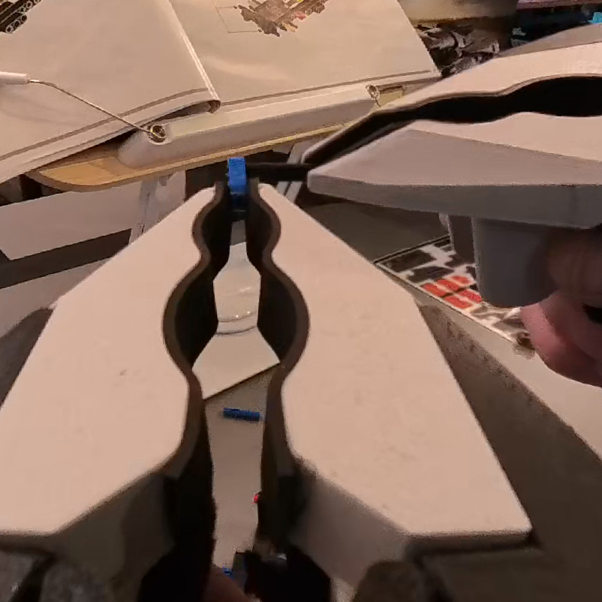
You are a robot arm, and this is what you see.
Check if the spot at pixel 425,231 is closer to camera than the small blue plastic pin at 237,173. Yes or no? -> No
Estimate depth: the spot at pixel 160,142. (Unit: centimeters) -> 32.0
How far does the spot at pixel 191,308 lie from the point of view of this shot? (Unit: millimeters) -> 99
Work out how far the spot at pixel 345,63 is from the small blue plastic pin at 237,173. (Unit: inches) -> 13.9
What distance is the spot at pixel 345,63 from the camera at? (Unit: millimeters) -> 449
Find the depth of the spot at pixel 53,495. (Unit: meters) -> 0.066
